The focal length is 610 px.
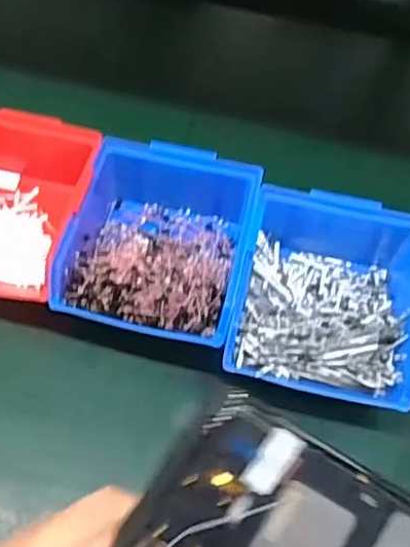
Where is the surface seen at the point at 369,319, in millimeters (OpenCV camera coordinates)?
(116, 33, 450)

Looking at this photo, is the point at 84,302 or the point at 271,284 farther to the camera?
the point at 271,284

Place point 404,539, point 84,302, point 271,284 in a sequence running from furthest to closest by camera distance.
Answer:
point 271,284 > point 84,302 > point 404,539

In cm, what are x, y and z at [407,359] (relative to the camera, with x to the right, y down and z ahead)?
(13.0, 5.6, 40.8)

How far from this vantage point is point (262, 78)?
0.79 m

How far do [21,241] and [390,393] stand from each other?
0.945ft

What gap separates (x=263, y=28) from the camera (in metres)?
0.76

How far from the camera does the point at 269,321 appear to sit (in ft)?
1.40

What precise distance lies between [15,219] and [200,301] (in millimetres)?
166

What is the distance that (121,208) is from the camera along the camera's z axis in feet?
1.64

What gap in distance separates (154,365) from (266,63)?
48.6 cm

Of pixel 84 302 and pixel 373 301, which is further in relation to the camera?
pixel 373 301

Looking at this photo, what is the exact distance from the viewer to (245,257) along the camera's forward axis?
0.41 metres

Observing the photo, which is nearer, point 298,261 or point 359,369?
point 359,369

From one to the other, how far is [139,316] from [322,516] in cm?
21.2

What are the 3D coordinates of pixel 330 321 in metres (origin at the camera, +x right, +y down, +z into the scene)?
(0.085, 0.033, 0.429)

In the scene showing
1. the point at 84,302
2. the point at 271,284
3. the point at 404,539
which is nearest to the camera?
the point at 404,539

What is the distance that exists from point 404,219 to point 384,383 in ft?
0.38

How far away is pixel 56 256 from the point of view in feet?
1.32

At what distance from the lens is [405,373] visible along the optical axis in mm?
403

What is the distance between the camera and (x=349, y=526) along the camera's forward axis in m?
0.23

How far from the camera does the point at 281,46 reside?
767 mm

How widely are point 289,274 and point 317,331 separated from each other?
63mm
